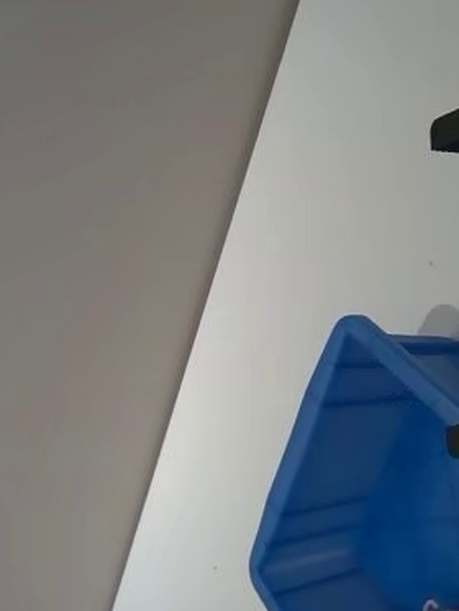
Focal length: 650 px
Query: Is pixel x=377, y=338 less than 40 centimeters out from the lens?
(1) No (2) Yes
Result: 2
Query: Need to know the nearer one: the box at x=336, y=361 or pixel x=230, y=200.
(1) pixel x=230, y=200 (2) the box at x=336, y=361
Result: 2
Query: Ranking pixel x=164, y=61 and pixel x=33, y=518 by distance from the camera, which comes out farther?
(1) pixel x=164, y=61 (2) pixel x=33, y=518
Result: 2
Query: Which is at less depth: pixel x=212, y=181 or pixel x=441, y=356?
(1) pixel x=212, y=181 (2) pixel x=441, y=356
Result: 2
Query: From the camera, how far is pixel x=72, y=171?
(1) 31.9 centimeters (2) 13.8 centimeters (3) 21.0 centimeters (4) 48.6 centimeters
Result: 4
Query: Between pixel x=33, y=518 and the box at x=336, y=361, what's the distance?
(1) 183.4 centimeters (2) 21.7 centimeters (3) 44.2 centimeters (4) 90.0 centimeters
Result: 3
